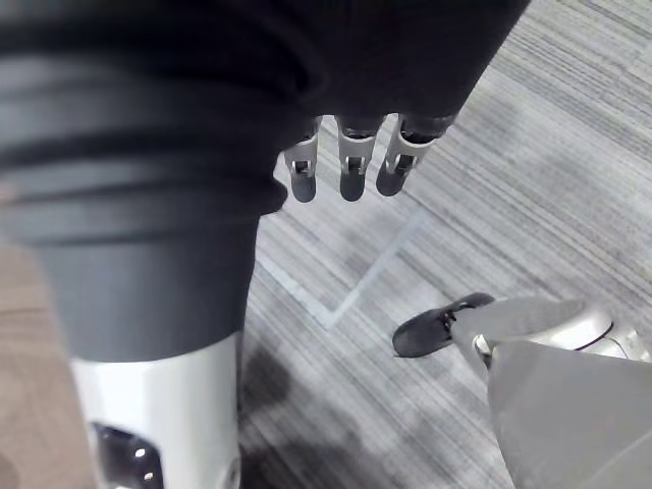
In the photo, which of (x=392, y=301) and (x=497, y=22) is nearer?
(x=497, y=22)

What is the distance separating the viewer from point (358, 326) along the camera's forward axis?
1.985 ft

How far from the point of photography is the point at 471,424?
0.528 meters

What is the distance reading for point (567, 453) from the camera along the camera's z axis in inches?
5.84

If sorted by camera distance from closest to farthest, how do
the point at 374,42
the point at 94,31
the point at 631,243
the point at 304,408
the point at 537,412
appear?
the point at 94,31, the point at 374,42, the point at 537,412, the point at 631,243, the point at 304,408

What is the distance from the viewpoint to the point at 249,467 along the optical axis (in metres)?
0.683

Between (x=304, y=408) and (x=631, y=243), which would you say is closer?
(x=631, y=243)

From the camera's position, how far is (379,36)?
6.2 cm

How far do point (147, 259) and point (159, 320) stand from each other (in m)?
0.010

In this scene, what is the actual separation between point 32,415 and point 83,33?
20.58 inches

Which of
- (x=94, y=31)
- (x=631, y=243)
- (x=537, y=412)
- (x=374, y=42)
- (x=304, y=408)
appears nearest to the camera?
(x=94, y=31)

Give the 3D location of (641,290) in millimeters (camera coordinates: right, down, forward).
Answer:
(494, 52, 458)

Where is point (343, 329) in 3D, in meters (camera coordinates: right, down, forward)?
(0.053, 0.147, 0.615)

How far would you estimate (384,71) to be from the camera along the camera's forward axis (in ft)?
0.237

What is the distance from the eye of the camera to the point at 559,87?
50.8 centimetres

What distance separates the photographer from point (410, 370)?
56.7cm

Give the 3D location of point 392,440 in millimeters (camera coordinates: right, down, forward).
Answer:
(141, 344, 573)

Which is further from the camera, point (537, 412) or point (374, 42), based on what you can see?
point (537, 412)

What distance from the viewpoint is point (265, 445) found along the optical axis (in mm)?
668

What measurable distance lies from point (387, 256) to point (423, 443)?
34.6cm

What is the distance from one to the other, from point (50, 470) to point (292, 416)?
408mm

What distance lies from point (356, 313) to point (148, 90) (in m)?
0.591

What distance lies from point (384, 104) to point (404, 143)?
0.062 metres
